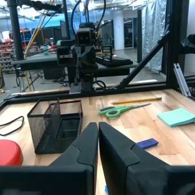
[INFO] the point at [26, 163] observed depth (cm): 34.4
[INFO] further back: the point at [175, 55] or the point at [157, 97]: point at [175, 55]
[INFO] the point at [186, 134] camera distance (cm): 38.7
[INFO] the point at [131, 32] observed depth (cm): 393.8
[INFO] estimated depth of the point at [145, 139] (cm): 37.9
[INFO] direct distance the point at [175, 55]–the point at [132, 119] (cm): 39.1
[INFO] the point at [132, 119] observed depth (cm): 45.4
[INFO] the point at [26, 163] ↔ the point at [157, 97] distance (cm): 43.8
